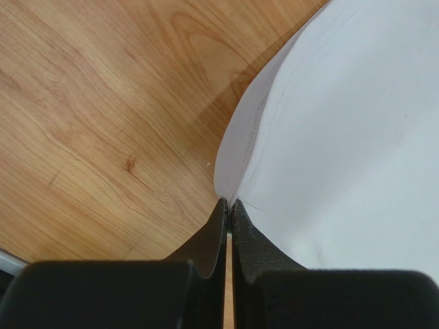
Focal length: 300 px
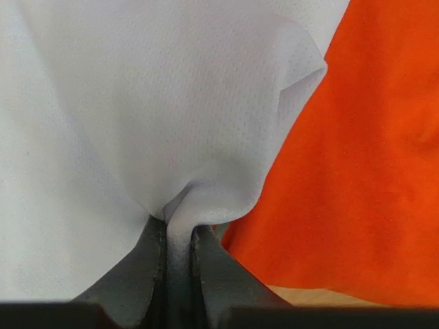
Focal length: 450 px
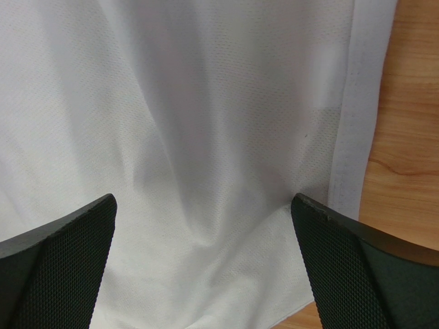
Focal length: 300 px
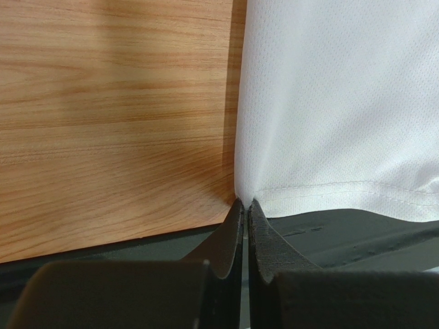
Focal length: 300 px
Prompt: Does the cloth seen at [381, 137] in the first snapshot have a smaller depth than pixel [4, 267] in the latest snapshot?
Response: No

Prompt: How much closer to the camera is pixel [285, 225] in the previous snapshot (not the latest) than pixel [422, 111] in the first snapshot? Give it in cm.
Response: 3.9 centimeters

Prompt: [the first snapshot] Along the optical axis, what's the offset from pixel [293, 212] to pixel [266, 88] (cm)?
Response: -3.5 centimeters

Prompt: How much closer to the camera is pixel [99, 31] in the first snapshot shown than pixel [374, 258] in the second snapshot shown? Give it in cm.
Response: 11.2 centimeters

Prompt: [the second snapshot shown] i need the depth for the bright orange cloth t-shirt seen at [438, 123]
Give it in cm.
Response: 25.8 centimeters

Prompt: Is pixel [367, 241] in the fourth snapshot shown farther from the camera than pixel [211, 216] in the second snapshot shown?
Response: Yes

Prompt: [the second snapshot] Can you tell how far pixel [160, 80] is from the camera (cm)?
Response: 12.8 centimeters

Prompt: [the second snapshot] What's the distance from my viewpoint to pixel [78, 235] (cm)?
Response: 19.0 centimeters

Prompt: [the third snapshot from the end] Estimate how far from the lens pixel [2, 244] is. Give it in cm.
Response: 19.3 centimeters

